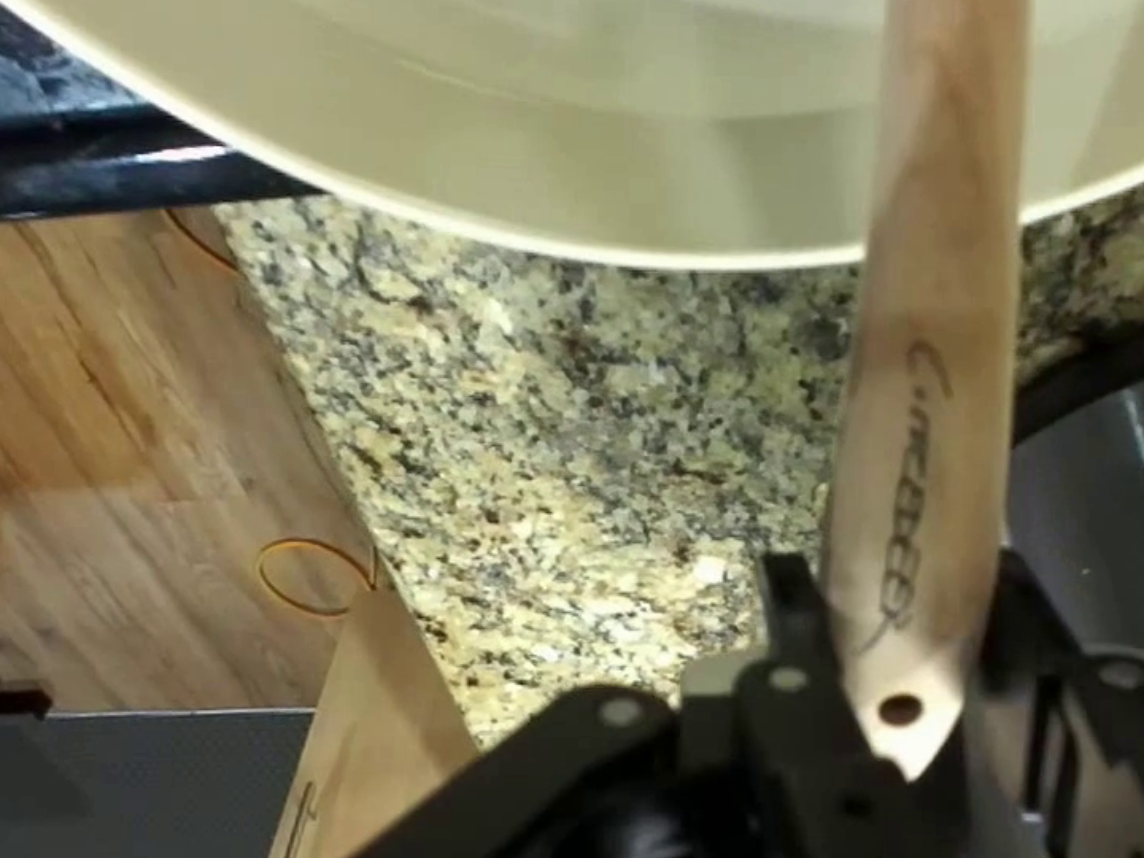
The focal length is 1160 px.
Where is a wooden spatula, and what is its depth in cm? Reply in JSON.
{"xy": [915, 491], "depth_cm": 14.7}
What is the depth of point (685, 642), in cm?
49.7
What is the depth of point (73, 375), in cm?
162.0
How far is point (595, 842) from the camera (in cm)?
11.2
